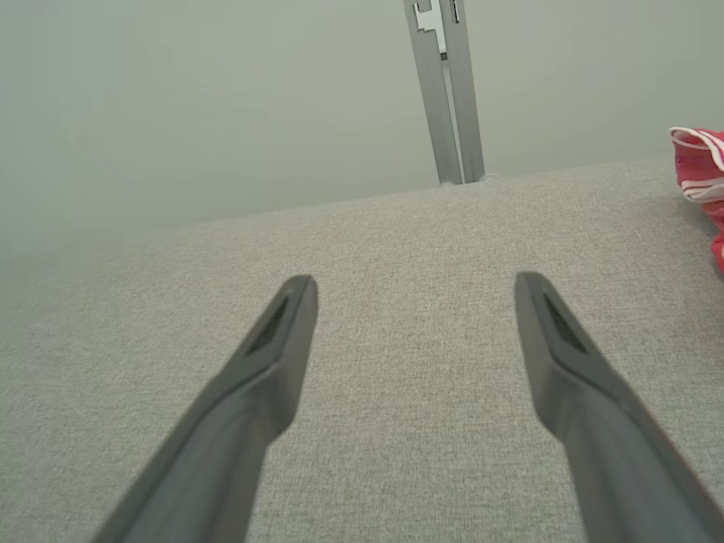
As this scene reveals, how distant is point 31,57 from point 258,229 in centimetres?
59.1

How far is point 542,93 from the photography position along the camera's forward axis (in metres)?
0.685

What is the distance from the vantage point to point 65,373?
0.355m

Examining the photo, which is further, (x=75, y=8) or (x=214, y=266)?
(x=75, y=8)

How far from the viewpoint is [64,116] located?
32.76 inches

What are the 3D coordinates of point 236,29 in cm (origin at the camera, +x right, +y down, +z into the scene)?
(-18.1, -34.7, 70.7)

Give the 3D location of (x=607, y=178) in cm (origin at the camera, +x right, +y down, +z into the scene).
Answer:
(20.8, -7.8, 40.3)

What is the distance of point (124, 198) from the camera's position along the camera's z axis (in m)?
0.908

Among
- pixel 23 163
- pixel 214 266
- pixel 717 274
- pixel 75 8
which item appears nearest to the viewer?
pixel 717 274

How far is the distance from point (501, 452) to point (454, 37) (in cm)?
60.7

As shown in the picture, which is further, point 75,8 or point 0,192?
point 0,192

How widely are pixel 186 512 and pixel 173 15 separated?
2.611ft

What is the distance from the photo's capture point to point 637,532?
0.059 m

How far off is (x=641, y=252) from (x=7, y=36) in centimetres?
92.9

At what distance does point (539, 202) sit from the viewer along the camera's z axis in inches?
15.36

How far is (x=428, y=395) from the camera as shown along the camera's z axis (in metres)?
0.253

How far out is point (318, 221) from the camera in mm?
461

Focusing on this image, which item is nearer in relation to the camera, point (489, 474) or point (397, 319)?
point (489, 474)

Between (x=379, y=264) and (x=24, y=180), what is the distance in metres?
0.854

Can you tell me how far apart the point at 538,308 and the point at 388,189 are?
0.729 meters

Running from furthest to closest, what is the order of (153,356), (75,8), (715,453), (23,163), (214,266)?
1. (23,163)
2. (75,8)
3. (214,266)
4. (153,356)
5. (715,453)

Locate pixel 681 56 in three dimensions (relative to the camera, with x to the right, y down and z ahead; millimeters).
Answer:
(432, -290, 625)

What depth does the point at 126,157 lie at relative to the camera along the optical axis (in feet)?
2.822
